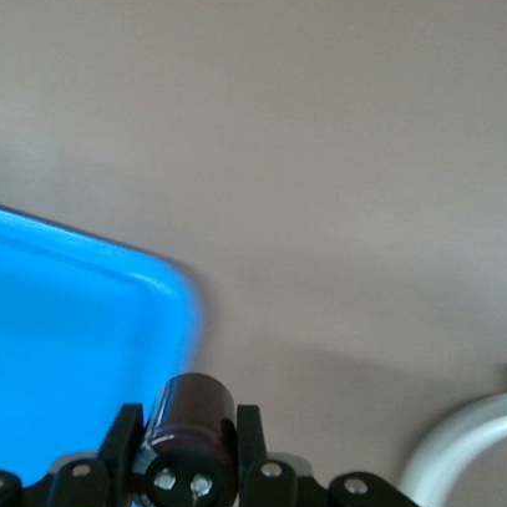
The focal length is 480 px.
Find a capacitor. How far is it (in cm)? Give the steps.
Location: (184, 461)
Edges: (138, 452), (234, 452)
Apparent size = 234 - 138 = 96 px
Physical size ≈ 2.7 cm
Distance from the camera = focal length * physical size / apparent size = 480 * 2.7 / 96 = 13.5 cm
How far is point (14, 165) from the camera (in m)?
0.30
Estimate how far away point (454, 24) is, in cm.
28.6
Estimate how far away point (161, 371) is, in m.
0.29
